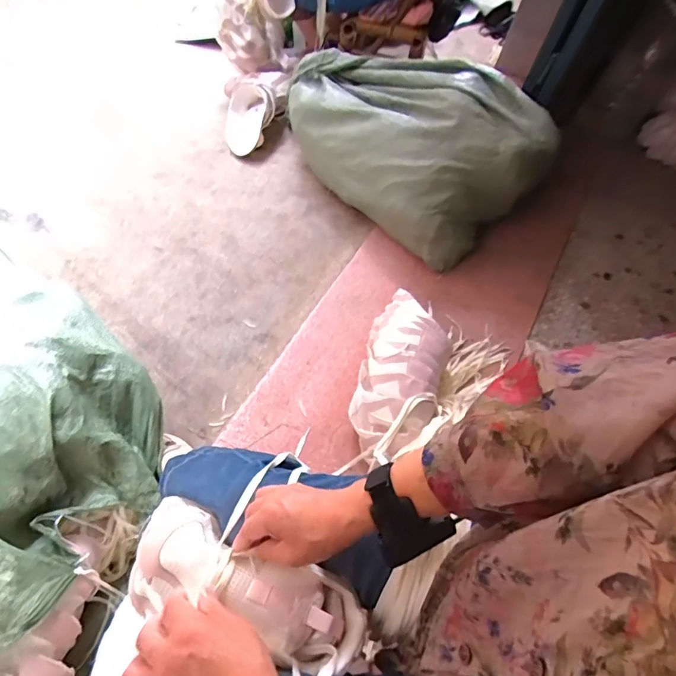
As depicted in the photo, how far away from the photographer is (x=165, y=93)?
1.672 m

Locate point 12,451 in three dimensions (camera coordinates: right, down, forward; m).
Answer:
(-0.466, 0.163, 0.631)

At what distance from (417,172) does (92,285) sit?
872mm

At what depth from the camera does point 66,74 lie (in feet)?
5.979

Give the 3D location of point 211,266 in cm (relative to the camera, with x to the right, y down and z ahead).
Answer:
(-34.1, -19.2, 118.5)

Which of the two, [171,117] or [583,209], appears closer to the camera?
[583,209]

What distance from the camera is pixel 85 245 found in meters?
1.196

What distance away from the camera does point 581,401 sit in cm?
28.2

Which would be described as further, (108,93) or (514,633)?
(108,93)

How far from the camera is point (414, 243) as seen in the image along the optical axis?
1164 millimetres

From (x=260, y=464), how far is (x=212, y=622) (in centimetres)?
21.0

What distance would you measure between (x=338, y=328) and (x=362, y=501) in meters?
0.750

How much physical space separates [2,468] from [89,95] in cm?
166.9

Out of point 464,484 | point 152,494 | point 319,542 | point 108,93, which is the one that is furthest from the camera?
point 108,93

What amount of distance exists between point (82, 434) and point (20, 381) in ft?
0.395

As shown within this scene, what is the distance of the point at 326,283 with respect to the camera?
116.6 cm

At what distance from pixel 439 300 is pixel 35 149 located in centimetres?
146.0

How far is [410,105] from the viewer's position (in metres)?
1.092

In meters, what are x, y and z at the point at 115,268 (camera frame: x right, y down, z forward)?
(-0.582, -0.181, 1.153)

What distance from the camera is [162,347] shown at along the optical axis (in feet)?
3.439

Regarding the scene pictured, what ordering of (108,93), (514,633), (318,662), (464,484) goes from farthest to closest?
(108,93) > (318,662) > (464,484) > (514,633)

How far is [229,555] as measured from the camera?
42.4cm

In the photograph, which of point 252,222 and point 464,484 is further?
point 252,222
